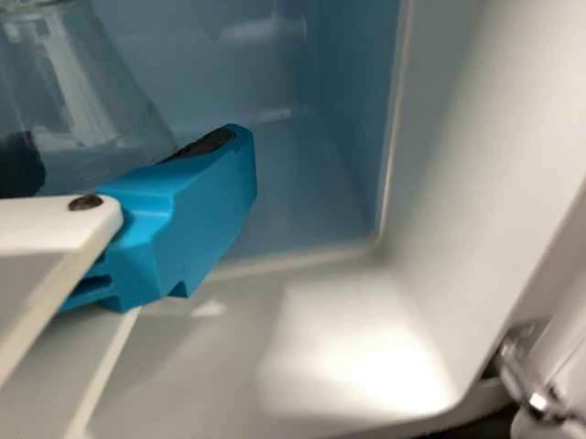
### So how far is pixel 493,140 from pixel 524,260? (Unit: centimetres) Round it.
3 cm

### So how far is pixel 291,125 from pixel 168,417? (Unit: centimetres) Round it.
19 cm

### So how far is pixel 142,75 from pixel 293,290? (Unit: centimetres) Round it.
17 cm

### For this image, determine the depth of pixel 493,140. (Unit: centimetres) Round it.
10 cm

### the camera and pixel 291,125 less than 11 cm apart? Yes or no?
no

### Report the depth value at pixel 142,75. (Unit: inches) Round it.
10 in

